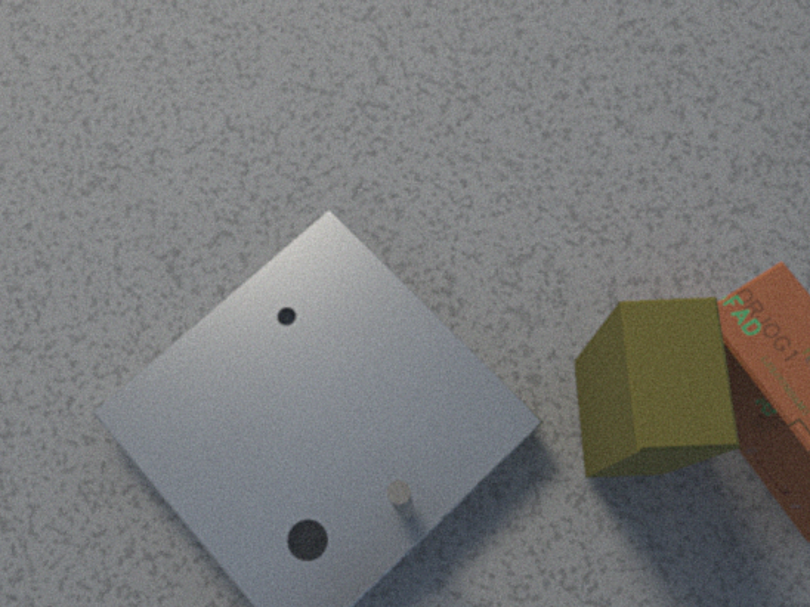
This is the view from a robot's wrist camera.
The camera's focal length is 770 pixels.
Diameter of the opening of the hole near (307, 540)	1 cm
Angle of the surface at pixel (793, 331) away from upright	90°
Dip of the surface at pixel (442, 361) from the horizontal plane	0°
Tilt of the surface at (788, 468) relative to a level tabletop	90°
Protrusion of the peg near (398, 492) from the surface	5 cm
